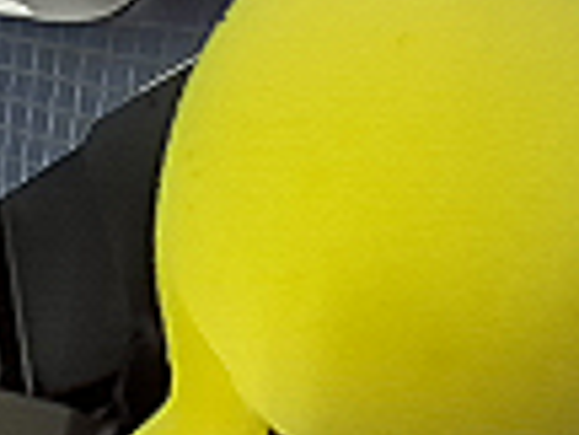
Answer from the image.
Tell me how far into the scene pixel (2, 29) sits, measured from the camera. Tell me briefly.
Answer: Approximately 76.9 centimetres.
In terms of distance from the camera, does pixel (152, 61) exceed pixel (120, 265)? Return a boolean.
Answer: True
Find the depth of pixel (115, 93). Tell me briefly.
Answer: Somewhere near 71.1 centimetres.
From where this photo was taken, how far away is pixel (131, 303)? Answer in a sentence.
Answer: It's roughly 39.5 centimetres from the lens.
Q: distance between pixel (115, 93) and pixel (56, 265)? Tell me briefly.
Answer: Looks like 34.7 centimetres.
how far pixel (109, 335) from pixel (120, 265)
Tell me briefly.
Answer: About 8.5 centimetres, straight-line.
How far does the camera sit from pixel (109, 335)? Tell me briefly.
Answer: About 43.4 centimetres.
